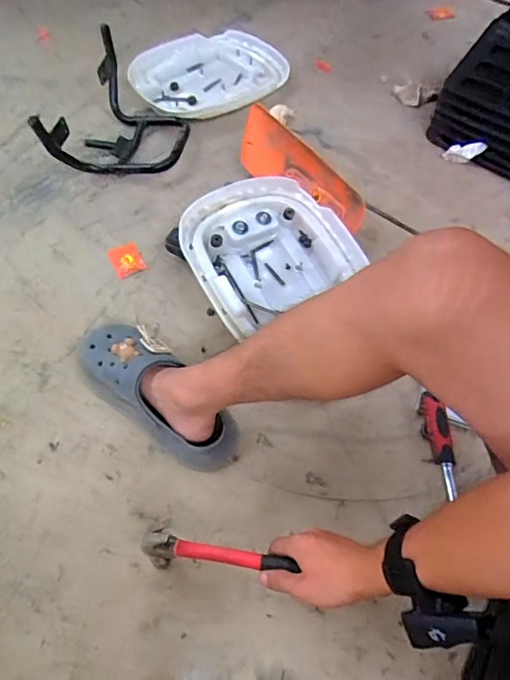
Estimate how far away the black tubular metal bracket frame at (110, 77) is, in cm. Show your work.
Opposite edges: (100, 25), (189, 134)
Actual size ≈ 27.8 cm
Size in the image = √((189 − 100)² + (134 − 25)²) = 141 px
Focal length ≈ 460 px
Depth = focal length × actual size ÷ size in the image = 460 × 27.8 ÷ 141 = 90.7 cm
